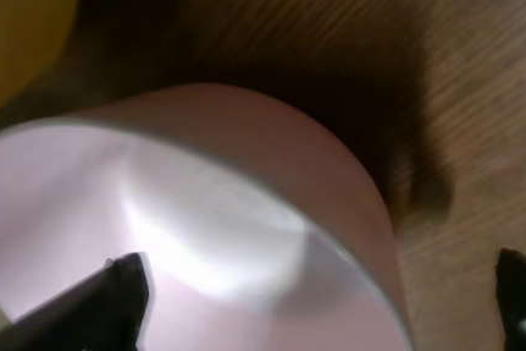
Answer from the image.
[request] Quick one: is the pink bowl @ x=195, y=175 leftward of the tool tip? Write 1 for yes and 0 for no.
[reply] 1
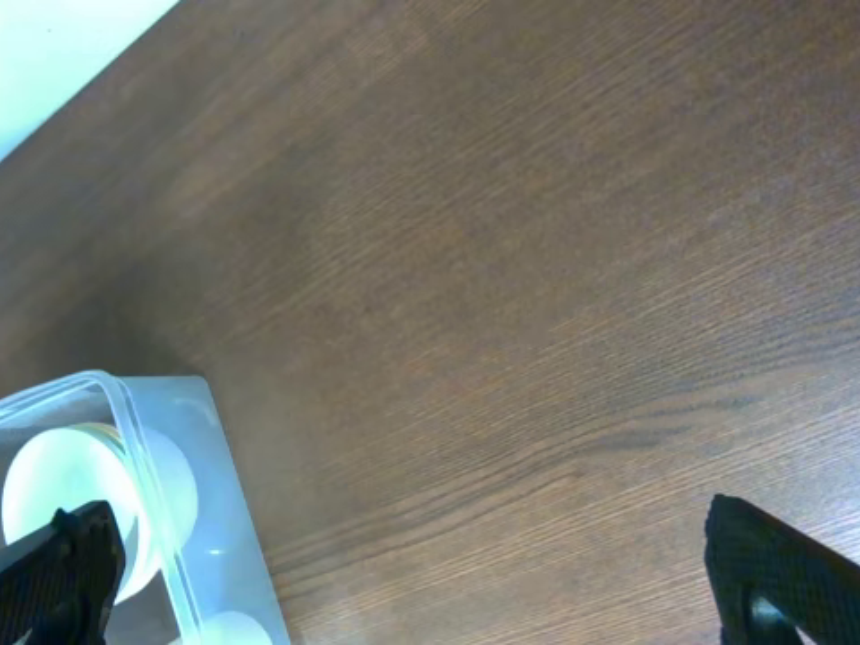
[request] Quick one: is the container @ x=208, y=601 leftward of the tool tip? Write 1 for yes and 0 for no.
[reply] 1
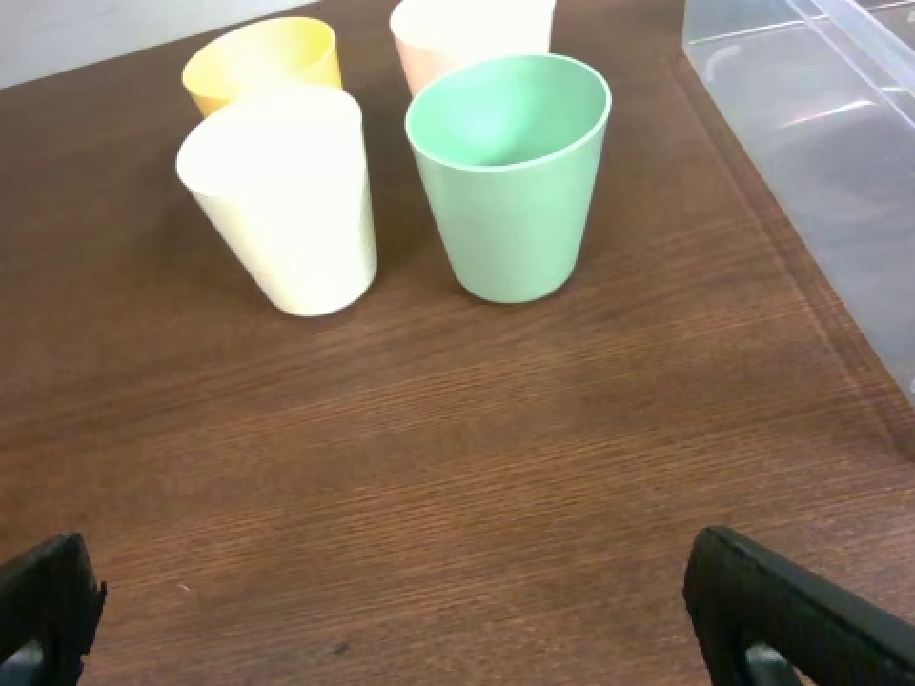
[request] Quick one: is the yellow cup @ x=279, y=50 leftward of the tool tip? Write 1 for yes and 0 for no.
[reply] 1
